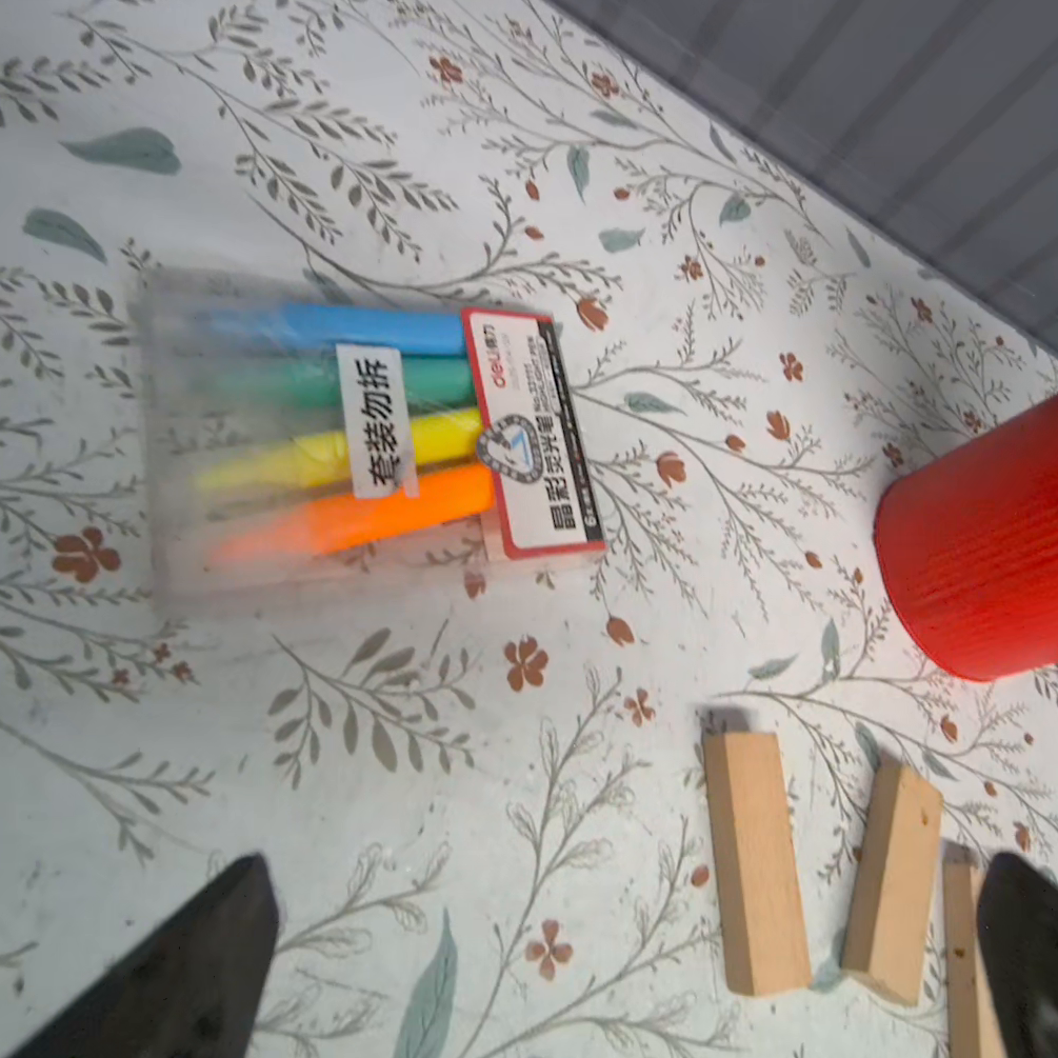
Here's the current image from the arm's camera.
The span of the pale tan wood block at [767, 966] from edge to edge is 29 millimetres.
